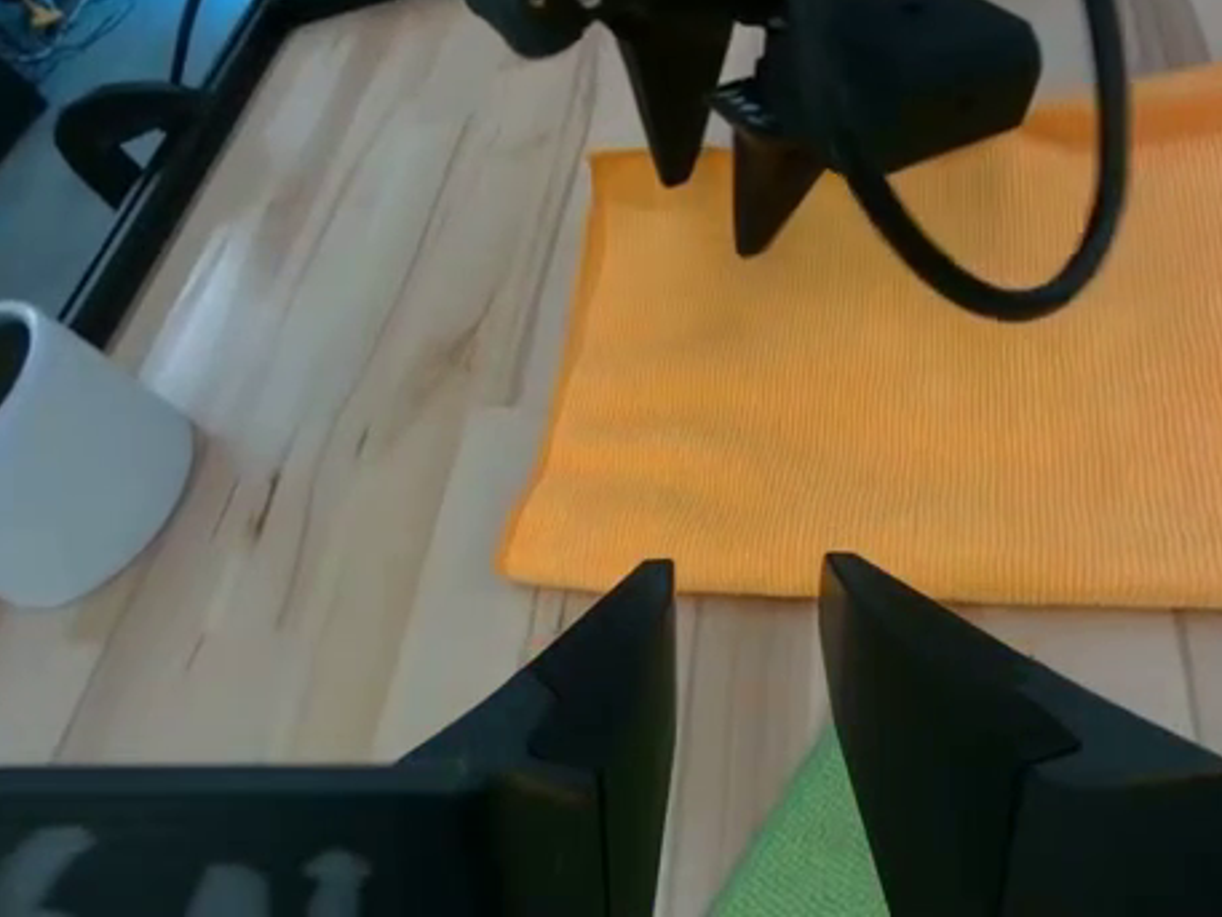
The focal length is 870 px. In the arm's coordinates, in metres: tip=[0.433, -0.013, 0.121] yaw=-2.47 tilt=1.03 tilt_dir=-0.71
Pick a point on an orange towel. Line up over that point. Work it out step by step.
Orange towel: at (1217, 445)
Where the gripper would land: (868, 831)
Offset right in the picture ~ 0.104 m
Offset up in the picture ~ 0.086 m
Picture right, in the arm's axes = (cos(yaw), sin(yaw)) = (cos(-2.47), sin(-2.47)) = (-0.783, -0.622)
Picture up, in the arm's axes = (-sin(yaw), cos(yaw)) = (0.622, -0.783)
Move = offset right * picture right + offset up * picture up = 0.104 * (-0.783, -0.622) + 0.086 * (0.622, -0.783) = (-0.028, -0.132) m
New position = tip + move = (0.433, -0.013) + (-0.028, -0.132) = (0.405, -0.145) m
Distance to move = sqrt((-0.028)**2 + (-0.132)**2) = 0.135 m
Lined up to begin with (within 0.02 m)? 0.135 >= 0.02, so no
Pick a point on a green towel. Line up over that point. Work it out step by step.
Green towel: at (806, 867)
Where the gripper would land: (868, 831)
Offset right in the picture ~ -0.016 m
Offset up in the picture ~ -0.007 m
Picture right, in the arm's axes = (cos(yaw), sin(yaw)) = (cos(-2.47), sin(-2.47)) = (-0.783, -0.622)
Picture up, in the arm's axes = (-sin(yaw), cos(yaw)) = (0.622, -0.783)
Move = offset right * picture right + offset up * picture up = -0.016 * (-0.783, -0.622) + (-0.007) * (0.622, -0.783) = (0.008, 0.015) m
New position = tip + move = (0.433, -0.013) + (0.008, 0.015) = (0.441, 0.002) m
Distance to move = sqrt(0.008**2 + 0.015**2) = 0.017 m
Lined up to begin with (within 0.02 m)? 0.017 < 0.02, so yes
